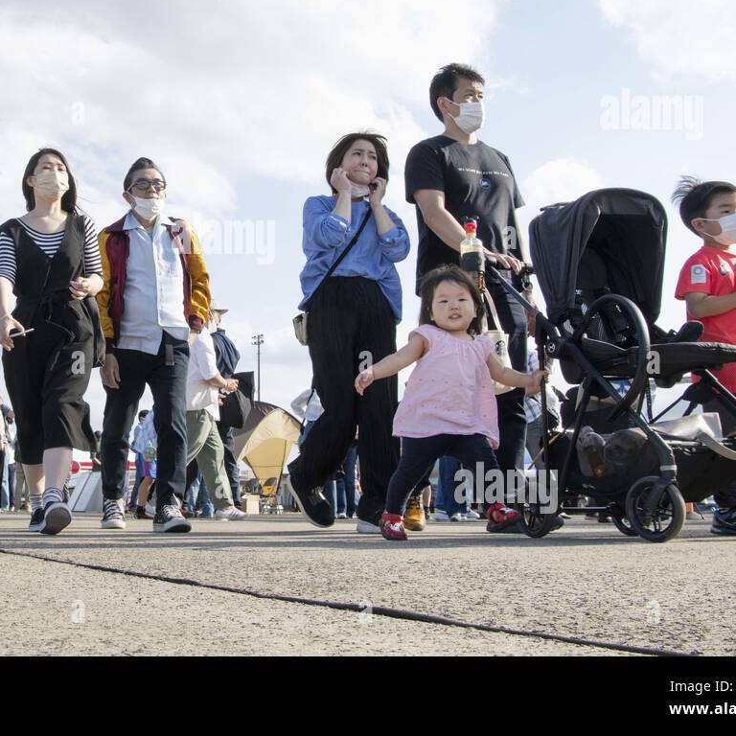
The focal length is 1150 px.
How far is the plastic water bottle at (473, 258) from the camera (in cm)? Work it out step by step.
Opposite edges: (475, 220), (477, 287)
True span ≈ 35.2 cm
Apparent span = √((477 − 475)² + (287 − 220)²) = 67 px
Depth = focal length × true span / apparent span = 1150 × 35.2 / 67 = 604.2 cm
